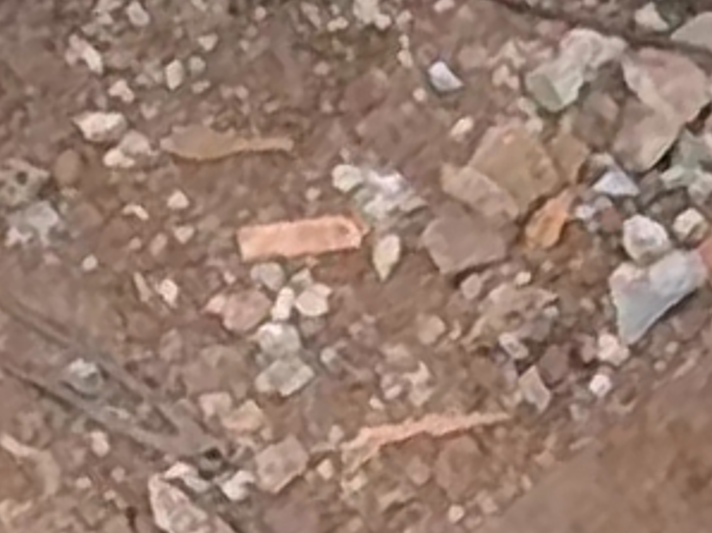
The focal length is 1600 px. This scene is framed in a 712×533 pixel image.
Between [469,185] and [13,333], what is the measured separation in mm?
442

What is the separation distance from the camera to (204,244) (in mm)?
1541

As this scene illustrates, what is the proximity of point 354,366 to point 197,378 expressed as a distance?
5.75 inches

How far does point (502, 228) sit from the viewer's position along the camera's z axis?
1.47m

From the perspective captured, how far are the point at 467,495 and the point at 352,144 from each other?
0.36 m

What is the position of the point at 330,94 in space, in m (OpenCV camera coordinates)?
(-0.024, -0.169, 1.582)

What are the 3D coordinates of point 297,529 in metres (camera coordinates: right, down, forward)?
(-0.052, 0.236, 1.453)

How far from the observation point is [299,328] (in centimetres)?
151.3

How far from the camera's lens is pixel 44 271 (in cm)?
153.0

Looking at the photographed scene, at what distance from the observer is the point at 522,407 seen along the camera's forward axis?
146.0 cm

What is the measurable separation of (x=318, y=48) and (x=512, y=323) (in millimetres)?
347

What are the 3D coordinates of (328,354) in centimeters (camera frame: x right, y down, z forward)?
(-2.5, 8.2, 150.6)

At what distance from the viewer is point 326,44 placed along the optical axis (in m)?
1.60

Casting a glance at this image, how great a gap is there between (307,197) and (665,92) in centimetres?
36.1

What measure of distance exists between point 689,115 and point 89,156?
1.892ft

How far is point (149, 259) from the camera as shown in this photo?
1.53m

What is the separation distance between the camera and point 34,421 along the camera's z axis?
148.8 centimetres

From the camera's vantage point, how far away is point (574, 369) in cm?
147.3
